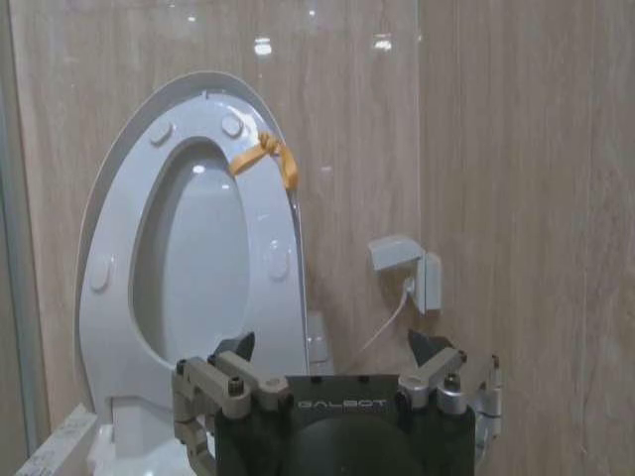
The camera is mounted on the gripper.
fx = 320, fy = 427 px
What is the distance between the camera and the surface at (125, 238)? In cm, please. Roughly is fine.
Somewhere near 51 centimetres.
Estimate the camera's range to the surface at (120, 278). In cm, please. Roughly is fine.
Roughly 50 centimetres from the viewpoint.
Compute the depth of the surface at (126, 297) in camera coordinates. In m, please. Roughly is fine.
About 0.49 metres from the camera.
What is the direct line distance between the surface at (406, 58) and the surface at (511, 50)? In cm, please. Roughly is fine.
About 41 centimetres, straight-line.
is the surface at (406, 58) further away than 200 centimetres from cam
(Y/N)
N
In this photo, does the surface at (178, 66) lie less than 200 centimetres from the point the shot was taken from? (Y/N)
Y
